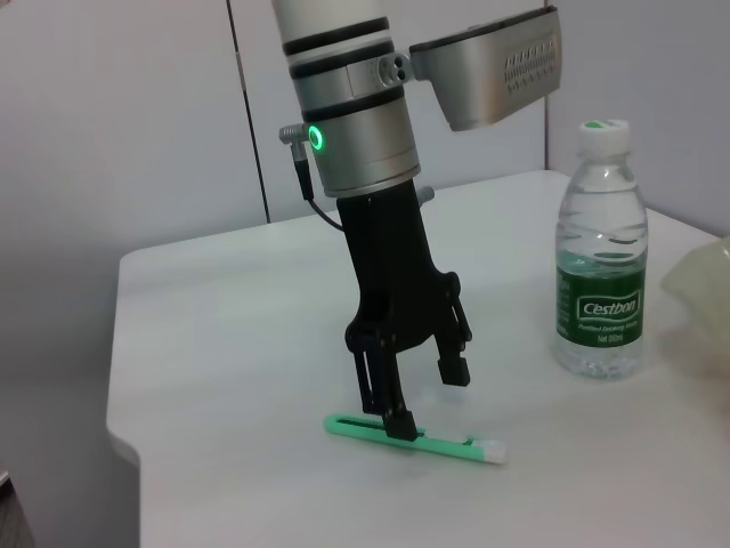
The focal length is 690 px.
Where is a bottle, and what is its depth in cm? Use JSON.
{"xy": [601, 293], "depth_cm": 46.5}
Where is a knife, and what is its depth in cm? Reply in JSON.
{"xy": [412, 438], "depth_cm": 42.1}
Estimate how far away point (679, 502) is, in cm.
38.5
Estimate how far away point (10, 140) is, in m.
0.78
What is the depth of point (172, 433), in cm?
49.6
